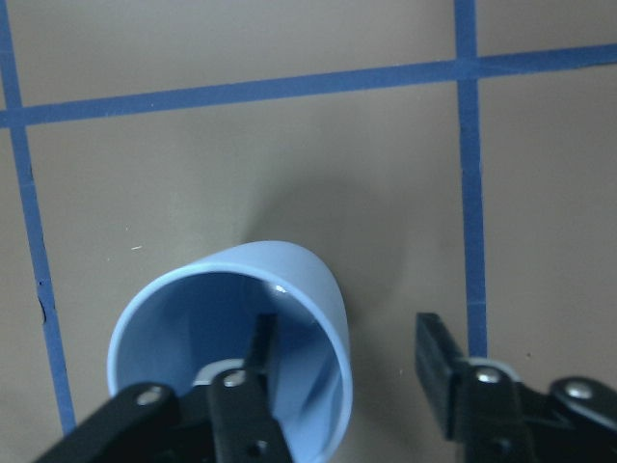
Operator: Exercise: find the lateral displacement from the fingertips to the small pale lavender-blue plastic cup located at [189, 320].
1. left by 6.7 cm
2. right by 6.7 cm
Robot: 1
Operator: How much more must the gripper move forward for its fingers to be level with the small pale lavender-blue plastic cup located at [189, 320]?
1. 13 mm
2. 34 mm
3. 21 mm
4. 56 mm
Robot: 2
